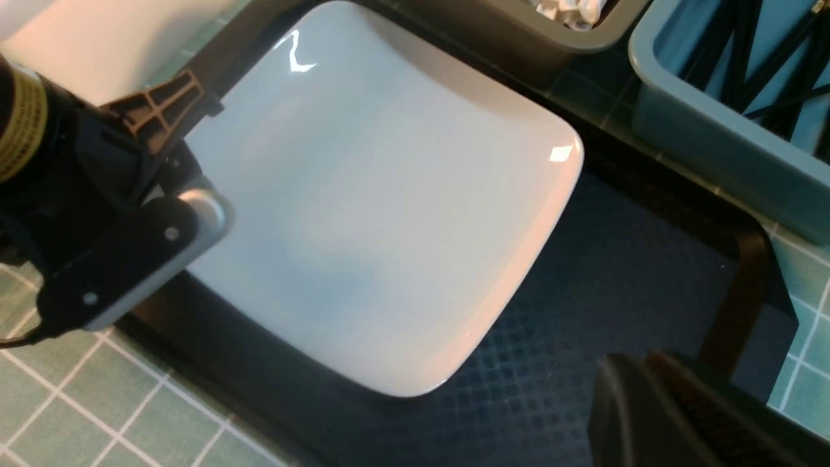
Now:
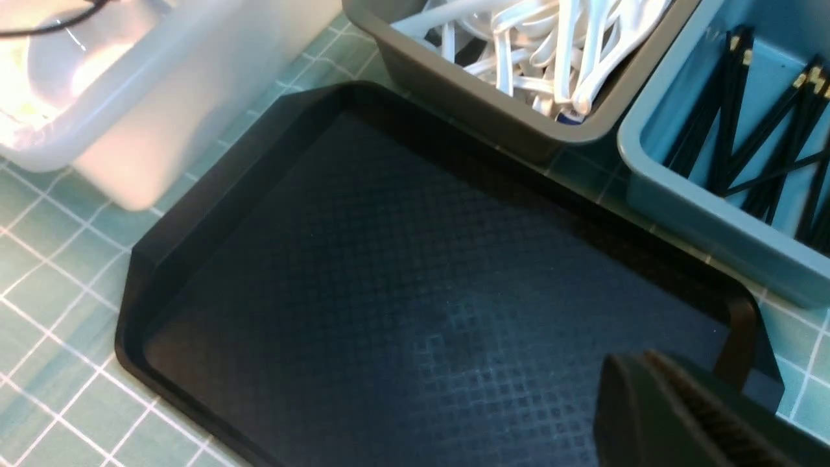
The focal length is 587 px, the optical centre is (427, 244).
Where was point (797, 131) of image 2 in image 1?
[814, 59]
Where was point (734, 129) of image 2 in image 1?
[748, 54]
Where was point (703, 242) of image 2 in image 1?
[712, 173]
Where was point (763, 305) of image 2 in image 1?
[774, 240]
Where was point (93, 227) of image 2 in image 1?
hidden
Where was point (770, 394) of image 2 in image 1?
[783, 330]
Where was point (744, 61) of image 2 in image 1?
out of view
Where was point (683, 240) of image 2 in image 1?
[691, 170]
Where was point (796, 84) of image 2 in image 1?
[814, 10]
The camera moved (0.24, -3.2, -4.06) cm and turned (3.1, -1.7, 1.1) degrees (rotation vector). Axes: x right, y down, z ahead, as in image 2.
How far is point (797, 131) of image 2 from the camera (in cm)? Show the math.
Match in image 1: (814, 59)
Lens distortion: small
With the camera's turn undone = (814, 59) rotated by (-3.1, 1.7, -1.1) degrees = (830, 82)
Disparity in y = 82 - 131 = -49 px
Pixels from centre = 82 - 244 = -162 px
Depth = (focal length · move down - pixels from centre · move ahead) / disparity = (587 · (-3.2) - (-162) · (-4.06)) / (-49) = (-1878.4 - 657.72) / (-49) = -2536.12 / (-49) = 51.8 cm
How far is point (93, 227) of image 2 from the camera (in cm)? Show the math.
Match in image 1: hidden, so can't triangulate
Depth by eye ≈ 47.1 cm
